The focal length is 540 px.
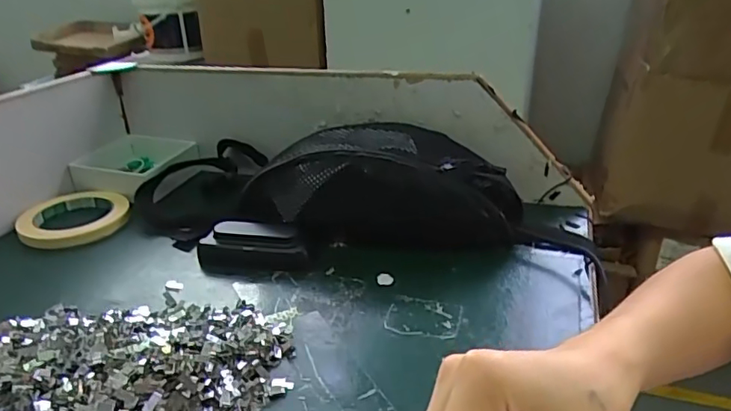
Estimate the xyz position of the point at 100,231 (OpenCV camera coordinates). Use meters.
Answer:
(-0.274, 0.027, 0.563)

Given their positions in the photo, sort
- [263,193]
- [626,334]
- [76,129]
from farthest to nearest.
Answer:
[76,129] > [263,193] > [626,334]

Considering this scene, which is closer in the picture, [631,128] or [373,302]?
[373,302]

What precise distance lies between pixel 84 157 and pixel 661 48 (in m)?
1.119

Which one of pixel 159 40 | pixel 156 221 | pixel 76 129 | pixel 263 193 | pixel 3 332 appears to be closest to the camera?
pixel 3 332

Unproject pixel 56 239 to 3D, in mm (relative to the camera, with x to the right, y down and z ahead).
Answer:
(-311, 34, 548)

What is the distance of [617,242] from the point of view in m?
1.443

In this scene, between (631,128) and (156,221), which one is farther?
(631,128)

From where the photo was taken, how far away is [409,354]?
0.384m

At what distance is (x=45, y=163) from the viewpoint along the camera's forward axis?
0.622 m

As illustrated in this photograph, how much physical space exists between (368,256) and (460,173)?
116 mm

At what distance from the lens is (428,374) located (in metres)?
0.363

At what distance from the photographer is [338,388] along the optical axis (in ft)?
1.181

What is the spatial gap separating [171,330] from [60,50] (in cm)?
200.7

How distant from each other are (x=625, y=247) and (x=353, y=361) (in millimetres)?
1263

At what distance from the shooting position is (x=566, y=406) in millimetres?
219

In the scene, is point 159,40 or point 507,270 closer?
point 507,270

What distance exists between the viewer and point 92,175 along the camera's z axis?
2.126 feet

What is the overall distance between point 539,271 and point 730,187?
1012 mm

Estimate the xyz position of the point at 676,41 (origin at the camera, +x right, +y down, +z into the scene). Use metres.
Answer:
(0.647, -0.342, 1.134)

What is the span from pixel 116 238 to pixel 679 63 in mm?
1143

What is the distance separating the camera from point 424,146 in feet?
1.773

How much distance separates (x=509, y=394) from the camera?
0.706 feet
